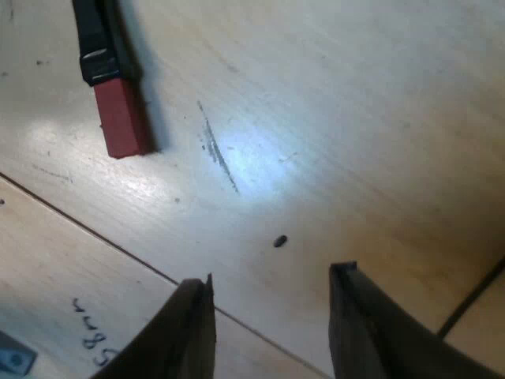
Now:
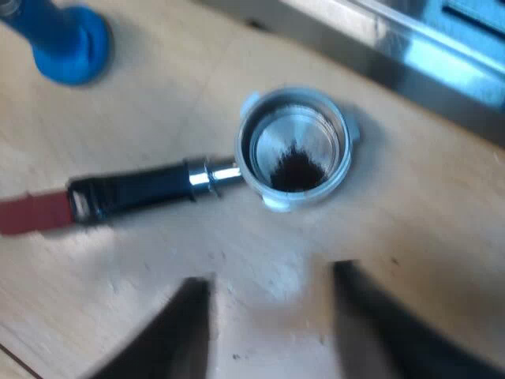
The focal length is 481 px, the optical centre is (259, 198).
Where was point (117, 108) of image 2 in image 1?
out of view
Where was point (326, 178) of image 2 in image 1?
out of view
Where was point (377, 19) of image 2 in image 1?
out of view
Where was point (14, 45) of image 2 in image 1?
out of view
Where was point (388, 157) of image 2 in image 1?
out of view
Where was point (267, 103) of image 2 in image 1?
out of view
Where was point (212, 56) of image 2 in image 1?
out of view
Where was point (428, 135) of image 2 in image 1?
out of view
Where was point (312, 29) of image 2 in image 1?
out of view
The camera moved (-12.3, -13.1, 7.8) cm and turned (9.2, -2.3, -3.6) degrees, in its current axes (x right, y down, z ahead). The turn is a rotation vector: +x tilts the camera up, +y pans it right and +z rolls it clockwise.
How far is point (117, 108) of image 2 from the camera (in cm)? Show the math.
In image 1: out of view, so can't triangulate
Depth by eye ≈ 30.1 cm
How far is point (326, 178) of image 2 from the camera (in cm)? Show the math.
In image 1: out of view, so can't triangulate
Depth by eye ≈ 25.4 cm
